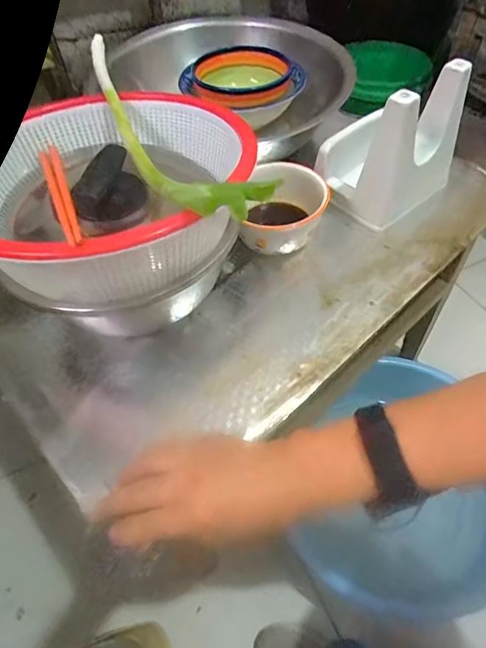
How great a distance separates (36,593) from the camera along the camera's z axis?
67.2 cm

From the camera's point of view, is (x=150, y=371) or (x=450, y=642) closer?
(x=150, y=371)

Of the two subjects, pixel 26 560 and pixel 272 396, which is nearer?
pixel 272 396

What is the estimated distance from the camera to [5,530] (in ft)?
2.37

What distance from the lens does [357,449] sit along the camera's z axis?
0.979 feet

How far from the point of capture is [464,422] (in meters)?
0.28

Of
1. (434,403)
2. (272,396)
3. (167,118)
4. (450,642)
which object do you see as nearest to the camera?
(434,403)

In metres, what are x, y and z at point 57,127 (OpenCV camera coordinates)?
(-0.190, -0.201, 0.446)

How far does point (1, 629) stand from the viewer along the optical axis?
62.9 cm

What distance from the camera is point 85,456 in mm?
379

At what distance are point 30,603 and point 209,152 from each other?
0.70 meters

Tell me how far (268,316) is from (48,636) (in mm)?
596

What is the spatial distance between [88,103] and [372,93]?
0.78 meters

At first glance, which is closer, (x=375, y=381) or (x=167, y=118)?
(x=167, y=118)

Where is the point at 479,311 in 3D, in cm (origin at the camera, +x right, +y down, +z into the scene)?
(49.9, -2.7, 92.0)

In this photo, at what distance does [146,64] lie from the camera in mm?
638

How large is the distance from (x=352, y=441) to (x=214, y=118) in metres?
0.32

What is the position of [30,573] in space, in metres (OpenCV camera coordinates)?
(-0.335, 0.395, 0.689)

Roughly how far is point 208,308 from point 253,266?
0.280 feet

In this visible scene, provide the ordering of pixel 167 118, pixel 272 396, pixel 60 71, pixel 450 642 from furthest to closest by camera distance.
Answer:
pixel 60 71
pixel 450 642
pixel 167 118
pixel 272 396

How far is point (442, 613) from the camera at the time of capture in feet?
1.72

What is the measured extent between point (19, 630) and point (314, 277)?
656mm

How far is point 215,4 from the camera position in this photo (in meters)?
1.25
